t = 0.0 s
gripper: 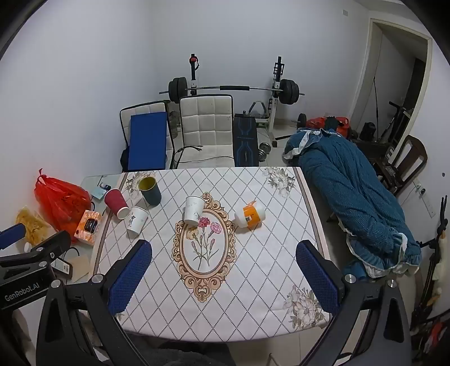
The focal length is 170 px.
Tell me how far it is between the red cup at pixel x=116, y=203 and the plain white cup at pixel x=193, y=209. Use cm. 31.9 centimeters
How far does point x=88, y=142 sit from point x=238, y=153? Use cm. 136.1 centimeters
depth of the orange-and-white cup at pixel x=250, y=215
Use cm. 55.3 centimeters
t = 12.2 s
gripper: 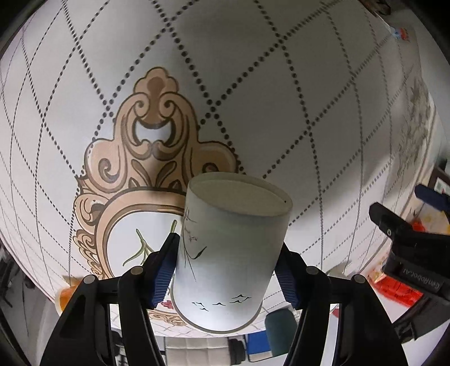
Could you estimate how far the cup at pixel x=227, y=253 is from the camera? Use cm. 6.9 centimeters
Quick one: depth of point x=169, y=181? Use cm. 10.0 centimeters
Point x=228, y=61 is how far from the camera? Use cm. 7.0 centimeters
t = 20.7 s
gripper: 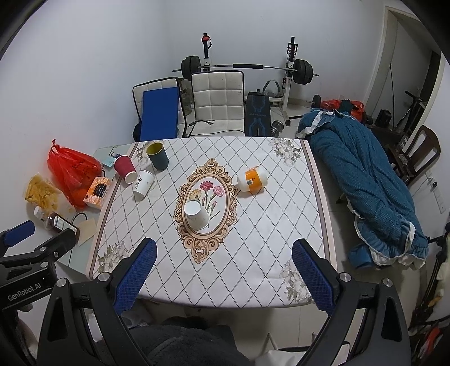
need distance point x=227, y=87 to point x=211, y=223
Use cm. 101.9 centimeters
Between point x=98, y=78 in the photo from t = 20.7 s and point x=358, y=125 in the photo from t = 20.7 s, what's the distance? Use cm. 230.3 centimeters
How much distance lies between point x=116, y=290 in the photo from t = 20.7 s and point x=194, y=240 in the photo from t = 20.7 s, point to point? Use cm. 48.3 centimeters
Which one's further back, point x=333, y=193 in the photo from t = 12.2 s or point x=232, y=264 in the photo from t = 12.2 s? point x=333, y=193 in the photo from t = 12.2 s
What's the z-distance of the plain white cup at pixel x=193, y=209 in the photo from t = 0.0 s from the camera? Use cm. 57.7 centimeters
